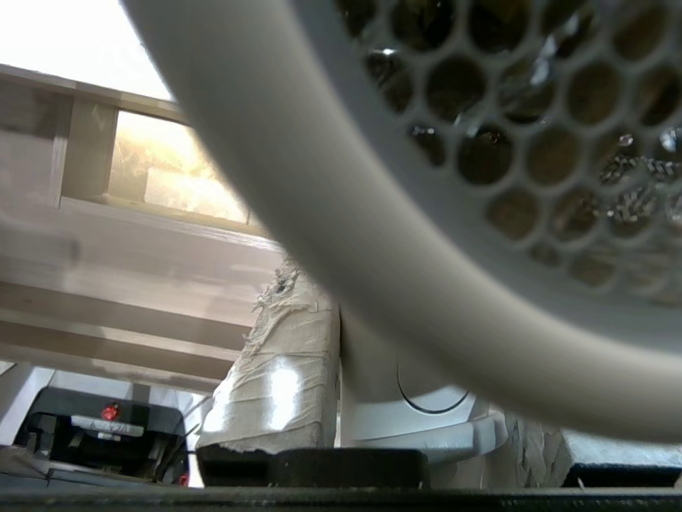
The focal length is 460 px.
- Out of the surface at [80, 454] and the surface at [126, 186], which one is the farther away?
- The surface at [80, 454].
- is the surface at [158, 463] closer than 61in to the camera
Return a boolean.
- True
- What is the distance between the camera and the surface at [50, 447]? Give it in inches.
- 34.7in.
